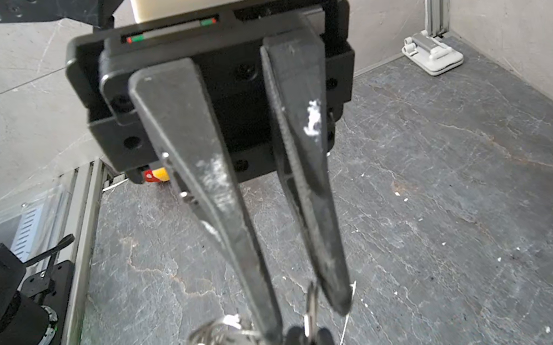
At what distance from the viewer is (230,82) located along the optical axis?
0.428 feet

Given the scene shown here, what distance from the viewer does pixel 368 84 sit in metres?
0.658

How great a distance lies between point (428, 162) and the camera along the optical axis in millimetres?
505

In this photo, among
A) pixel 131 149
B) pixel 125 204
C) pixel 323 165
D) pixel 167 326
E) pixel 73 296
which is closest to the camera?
pixel 323 165

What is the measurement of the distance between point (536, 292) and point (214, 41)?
1.308ft

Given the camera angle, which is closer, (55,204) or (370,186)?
(370,186)

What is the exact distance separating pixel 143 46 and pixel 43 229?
644 mm

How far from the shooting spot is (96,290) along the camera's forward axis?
0.549 m

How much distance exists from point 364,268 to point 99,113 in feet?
1.211

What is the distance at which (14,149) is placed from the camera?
27.90 inches

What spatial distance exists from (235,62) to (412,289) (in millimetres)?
357

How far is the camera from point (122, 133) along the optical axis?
139 millimetres

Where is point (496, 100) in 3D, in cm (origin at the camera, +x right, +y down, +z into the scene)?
(33.9, -10.3, 53.6)

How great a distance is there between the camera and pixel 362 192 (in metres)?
0.509

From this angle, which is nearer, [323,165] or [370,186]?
[323,165]

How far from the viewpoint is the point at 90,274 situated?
0.572m

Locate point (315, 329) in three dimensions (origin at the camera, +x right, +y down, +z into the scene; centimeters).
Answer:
(1.0, 3.5, 9.4)

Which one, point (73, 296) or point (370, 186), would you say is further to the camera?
point (73, 296)

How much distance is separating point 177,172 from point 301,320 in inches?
13.58

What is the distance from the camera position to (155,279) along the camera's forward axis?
529 mm

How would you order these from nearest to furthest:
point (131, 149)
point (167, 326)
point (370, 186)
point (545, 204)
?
point (131, 149), point (545, 204), point (167, 326), point (370, 186)

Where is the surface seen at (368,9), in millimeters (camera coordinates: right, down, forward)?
(180, -301, 691)

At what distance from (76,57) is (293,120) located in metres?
0.074
